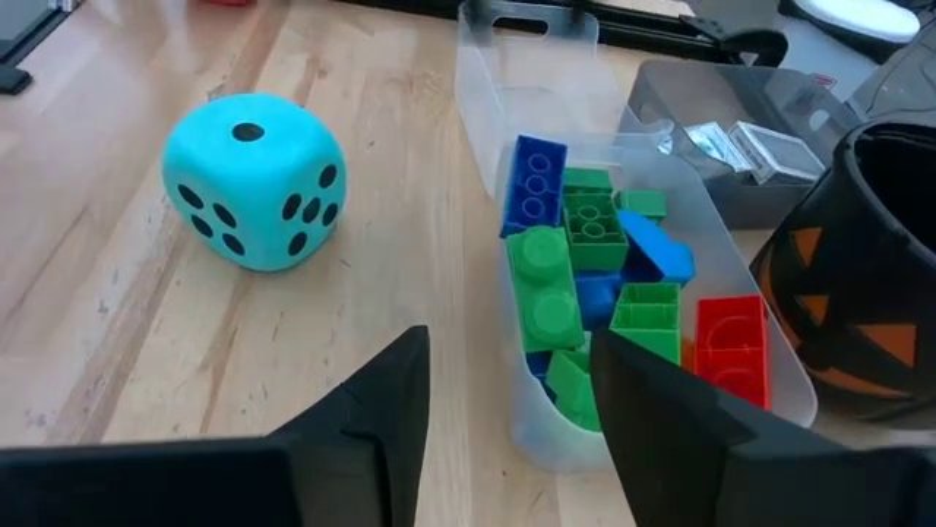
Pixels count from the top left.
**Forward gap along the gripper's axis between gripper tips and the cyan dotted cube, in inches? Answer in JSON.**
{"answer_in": 6.1}

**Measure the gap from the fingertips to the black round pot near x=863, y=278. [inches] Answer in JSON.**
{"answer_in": 9.4}

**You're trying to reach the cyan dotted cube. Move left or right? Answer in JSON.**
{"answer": "left"}

